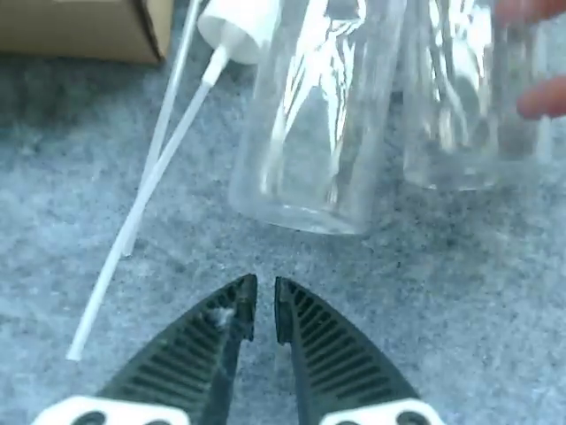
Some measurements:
Operator: What's the as-the-crow-flies distance from the surface at (545, 37) to the surface at (220, 179)?
Robot: 14cm.
Operator: How do the surface at (165, 299) and the surface at (545, 37) compare, which is closer to the camera?
Robot: The surface at (165, 299).
Operator: Can you estimate how far the surface at (25, 397) is from the surface at (203, 204)?
Robot: 8cm.
Operator: Looking at this photo, what's the depth of the surface at (260, 198)?
Robot: 13cm.
Operator: Based on this photo, what's the distance between the surface at (165, 299) and the surface at (265, 157)?
Robot: 6cm.
Operator: Less than 22cm between the lens and the surface at (265, 157)? (yes/no)
Robot: Yes.
Operator: How far is the surface at (203, 204) from me, looking through this camera?
Robot: 13cm.
